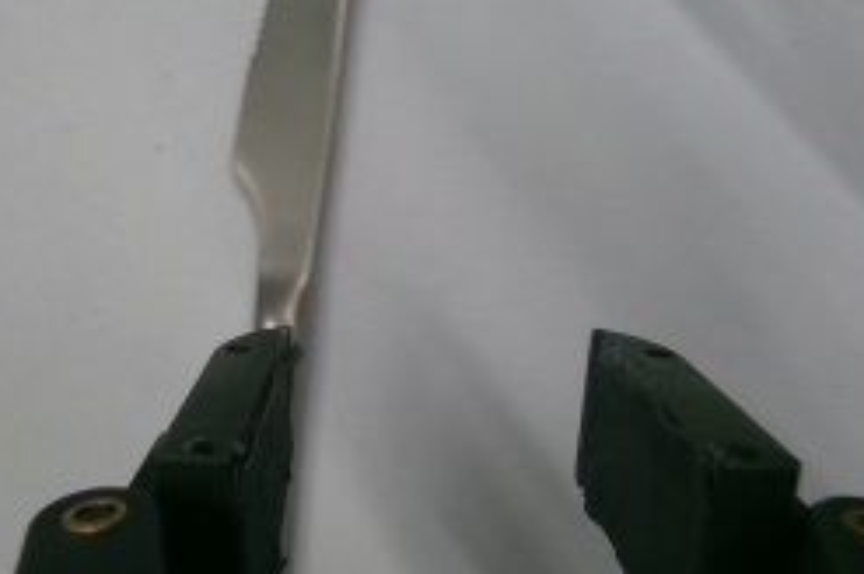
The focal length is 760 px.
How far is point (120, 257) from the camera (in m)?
0.165
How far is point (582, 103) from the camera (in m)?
0.159
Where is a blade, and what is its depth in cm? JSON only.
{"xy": [288, 110], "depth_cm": 16.6}
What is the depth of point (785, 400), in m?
0.141
